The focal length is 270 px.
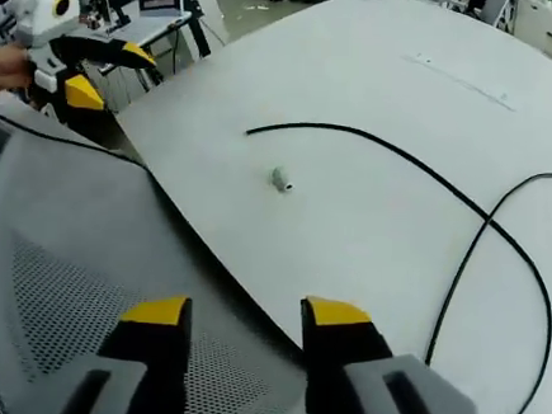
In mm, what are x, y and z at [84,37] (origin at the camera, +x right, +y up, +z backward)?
(-218, 194, -205)

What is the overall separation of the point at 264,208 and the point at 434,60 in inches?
21.12

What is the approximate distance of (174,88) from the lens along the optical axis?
0.583m

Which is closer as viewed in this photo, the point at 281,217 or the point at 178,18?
the point at 281,217

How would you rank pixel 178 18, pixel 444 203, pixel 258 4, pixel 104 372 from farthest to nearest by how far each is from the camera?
pixel 258 4, pixel 178 18, pixel 444 203, pixel 104 372

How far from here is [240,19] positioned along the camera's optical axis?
311.8 cm

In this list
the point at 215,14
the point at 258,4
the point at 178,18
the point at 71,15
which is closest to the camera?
the point at 71,15

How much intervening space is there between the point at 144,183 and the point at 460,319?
1.586 ft

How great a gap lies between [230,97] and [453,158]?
1.405ft

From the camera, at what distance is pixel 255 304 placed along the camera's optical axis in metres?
0.290

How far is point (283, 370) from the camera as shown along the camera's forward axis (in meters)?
0.219

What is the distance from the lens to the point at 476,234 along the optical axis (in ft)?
0.879

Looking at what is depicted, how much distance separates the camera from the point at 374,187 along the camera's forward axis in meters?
0.335

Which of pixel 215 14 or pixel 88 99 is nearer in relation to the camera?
pixel 88 99

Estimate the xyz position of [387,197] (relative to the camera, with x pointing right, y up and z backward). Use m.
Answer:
(0.143, 0.010, -0.323)

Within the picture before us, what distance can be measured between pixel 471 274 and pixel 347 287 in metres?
0.154

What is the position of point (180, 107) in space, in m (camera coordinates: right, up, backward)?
(-0.203, 0.214, -0.524)

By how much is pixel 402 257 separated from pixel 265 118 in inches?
12.36

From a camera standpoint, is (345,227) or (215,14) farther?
(215,14)

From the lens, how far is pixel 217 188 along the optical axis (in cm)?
37.8

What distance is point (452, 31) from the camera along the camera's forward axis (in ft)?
1.882

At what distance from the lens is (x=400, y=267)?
272 mm

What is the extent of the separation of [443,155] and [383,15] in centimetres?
64.4
